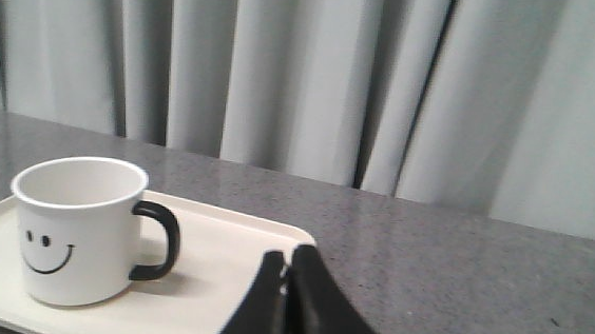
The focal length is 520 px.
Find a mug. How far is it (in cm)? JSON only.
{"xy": [76, 232], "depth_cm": 36.0}
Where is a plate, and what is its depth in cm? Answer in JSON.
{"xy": [216, 305], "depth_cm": 41.1}
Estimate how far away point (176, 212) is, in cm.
54.6
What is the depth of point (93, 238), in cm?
36.6
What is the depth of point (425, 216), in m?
0.609
